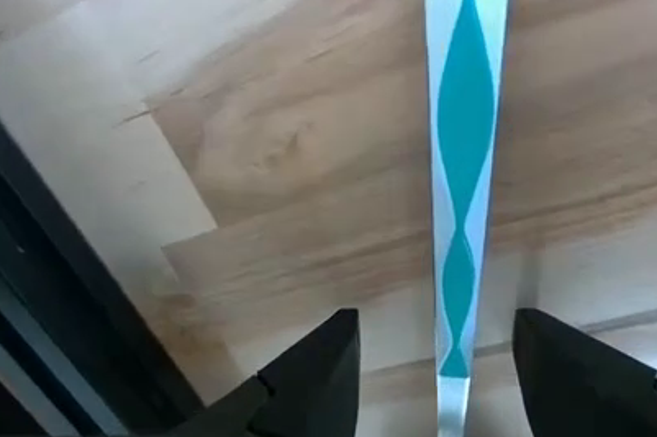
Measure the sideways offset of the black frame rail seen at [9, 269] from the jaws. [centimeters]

7.9cm left

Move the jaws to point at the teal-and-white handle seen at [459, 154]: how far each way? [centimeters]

0.0cm right; 4.0cm up

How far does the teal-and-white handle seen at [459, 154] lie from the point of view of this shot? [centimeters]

~7.9cm

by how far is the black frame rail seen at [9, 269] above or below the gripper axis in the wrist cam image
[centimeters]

1.8cm up

